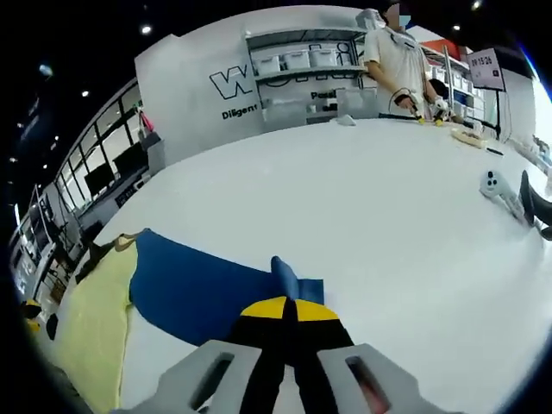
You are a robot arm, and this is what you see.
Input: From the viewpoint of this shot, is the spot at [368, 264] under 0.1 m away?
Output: no
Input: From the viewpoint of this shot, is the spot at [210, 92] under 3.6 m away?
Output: yes
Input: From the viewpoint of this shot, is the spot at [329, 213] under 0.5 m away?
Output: yes
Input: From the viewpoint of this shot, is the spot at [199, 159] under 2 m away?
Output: yes
